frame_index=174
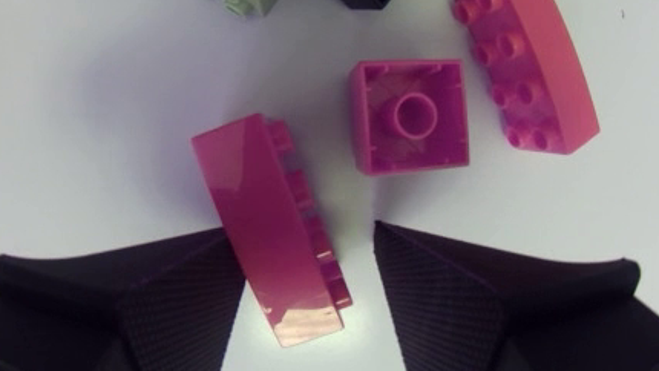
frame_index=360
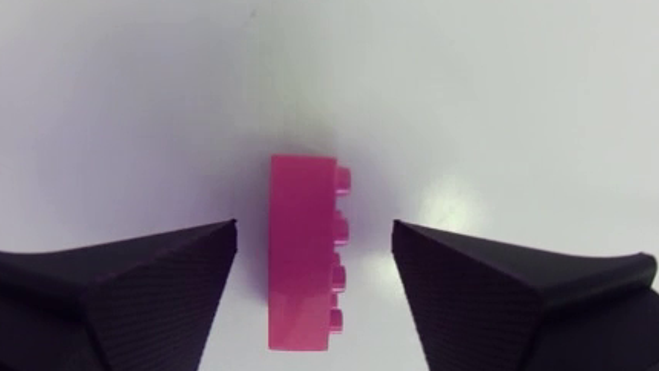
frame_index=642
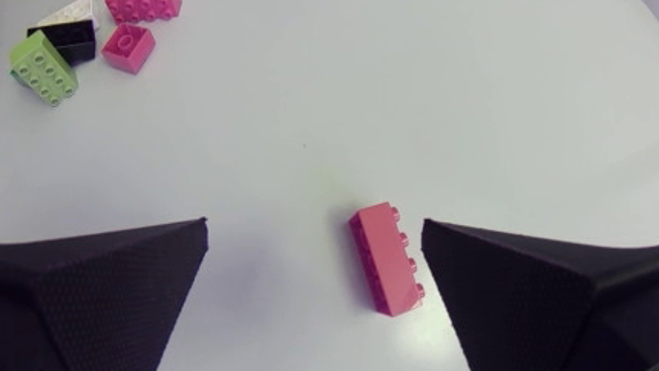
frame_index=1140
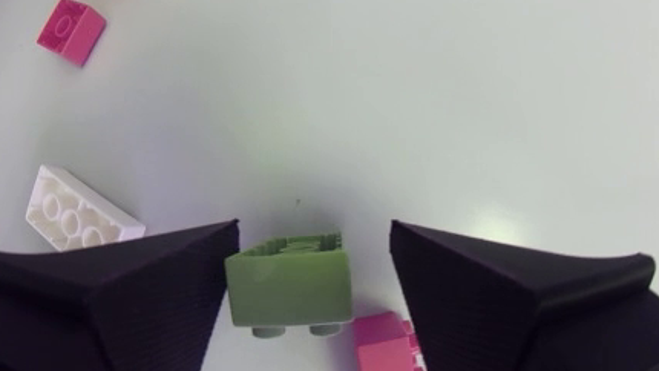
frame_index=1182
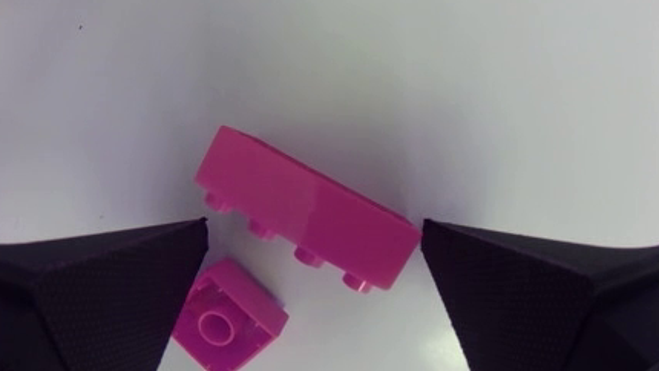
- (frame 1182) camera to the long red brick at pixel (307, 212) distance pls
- 9.2cm
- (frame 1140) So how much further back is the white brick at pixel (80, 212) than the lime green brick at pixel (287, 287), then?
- 4.6cm
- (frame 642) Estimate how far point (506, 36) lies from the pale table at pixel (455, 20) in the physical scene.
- 5.5cm
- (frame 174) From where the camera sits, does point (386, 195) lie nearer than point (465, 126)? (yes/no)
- No
